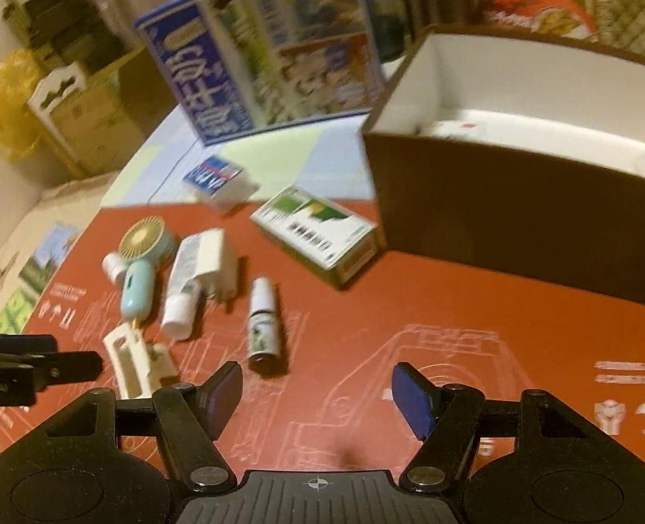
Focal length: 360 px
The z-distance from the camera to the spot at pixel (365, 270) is 31.2 cm.
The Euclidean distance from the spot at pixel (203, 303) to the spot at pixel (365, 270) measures 15.3 cm.
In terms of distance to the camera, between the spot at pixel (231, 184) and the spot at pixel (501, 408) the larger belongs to the spot at pixel (231, 184).
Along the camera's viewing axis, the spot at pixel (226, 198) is 39.8 cm out.
